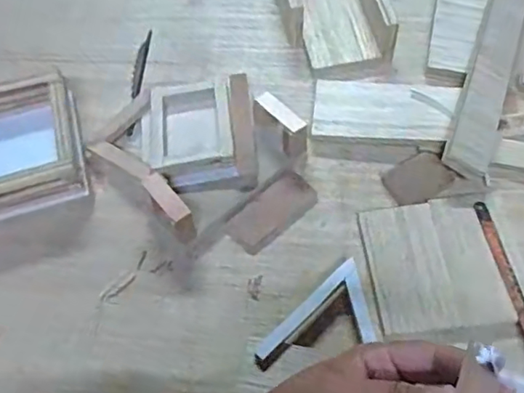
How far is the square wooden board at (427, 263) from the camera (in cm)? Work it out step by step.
Edge pixels: (357, 216), (515, 334)
True size ≈ 18.3 cm
Size in pixels = √((515 - 357)² + (334 - 216)²) = 197 px
Focal length ≈ 560 px
Depth = focal length · true size / size in pixels = 560 · 18.3 / 197 = 52.0 cm
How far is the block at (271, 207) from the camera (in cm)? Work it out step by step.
Edge pixels: (237, 244), (307, 182)
True size ≈ 9.3 cm
Size in pixels = √((307 - 237)² + (244 - 182)²) = 94 px
Depth = focal length · true size / size in pixels = 560 · 9.3 / 94 = 55.4 cm
